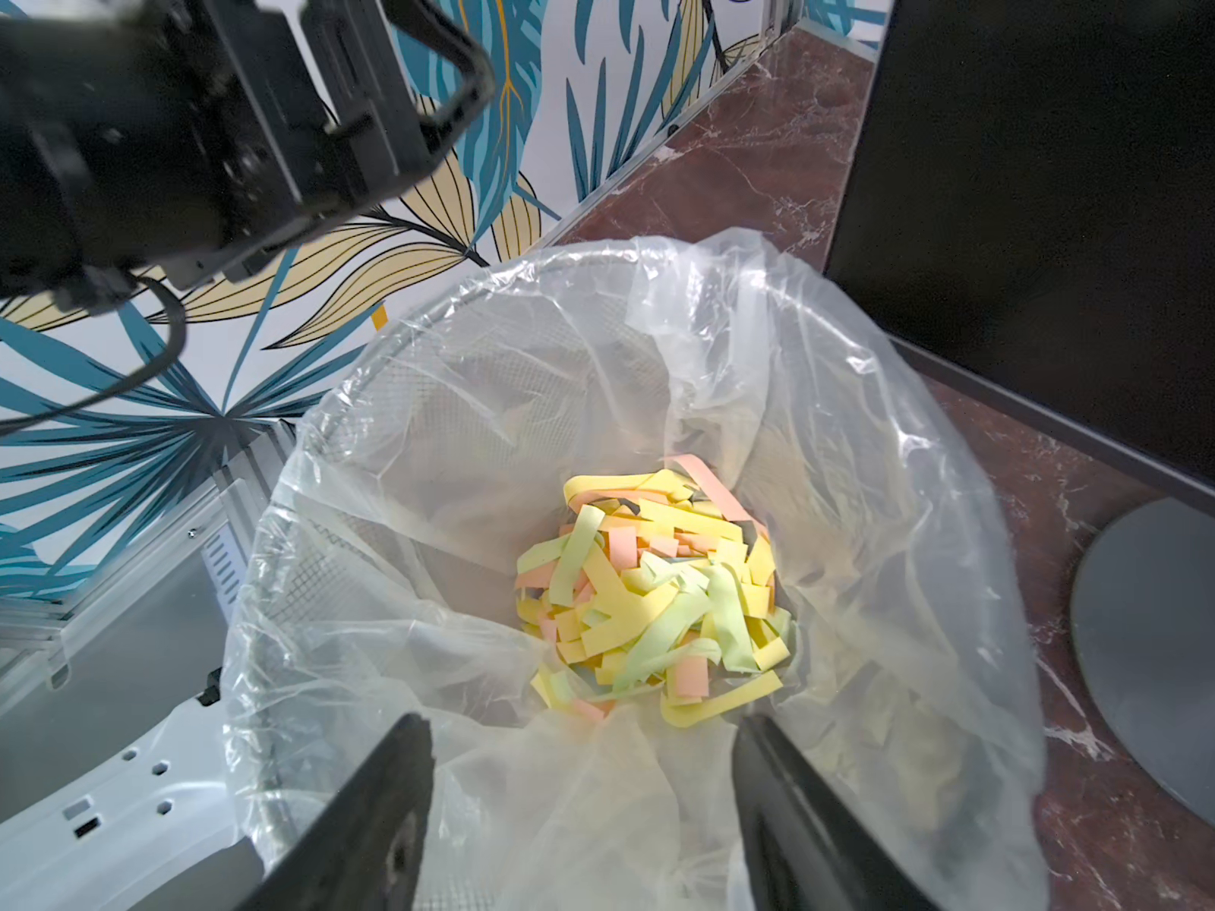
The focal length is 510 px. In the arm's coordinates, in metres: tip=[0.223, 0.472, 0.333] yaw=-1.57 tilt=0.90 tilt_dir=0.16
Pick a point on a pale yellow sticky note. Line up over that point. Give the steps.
Pale yellow sticky note: at (680, 716)
Spot straight below the gripper: (660, 706)
Offset right in the image: about 0.011 m
Offset up in the image: about -0.005 m
Image right, in the arm's axes = (cos(yaw), sin(yaw)) = (cos(-1.57), sin(-1.57)) = (0.001, -1.000)
Image up, in the arm's axes = (-sin(yaw), cos(yaw)) = (1.000, 0.001)
Move = offset right * image right + offset up * image up = 0.011 * (0.001, -1.000) + (-0.005) * (1.000, 0.001) = (-0.005, -0.011) m
Goal = tip + move = (0.223, 0.472) + (-0.005, -0.011) = (0.218, 0.461) m
Distance to move = sqrt((-0.005)^2 + (-0.011)^2) = 0.012 m
Lined up before the move (within 0.02 m)? 0.012 < 0.02, so yes
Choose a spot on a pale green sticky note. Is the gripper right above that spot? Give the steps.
Pale green sticky note: at (589, 517)
Spot straight below the gripper: (660, 706)
Offset right in the image: about -0.045 m
Offset up in the image: about 0.113 m
Image right, in the arm's axes = (cos(yaw), sin(yaw)) = (cos(-1.57), sin(-1.57)) = (0.001, -1.000)
Image up, in the arm's axes = (-sin(yaw), cos(yaw)) = (1.000, 0.001)
Move = offset right * image right + offset up * image up = -0.045 * (0.001, -1.000) + 0.113 * (1.000, 0.001) = (0.113, 0.045) m
Goal = tip + move = (0.223, 0.472) + (0.113, 0.045) = (0.336, 0.517) m
Distance to move = sqrt(0.113^2 + 0.045^2) = 0.122 m
Lined up (within 0.02 m)? 0.122 >= 0.02, so no
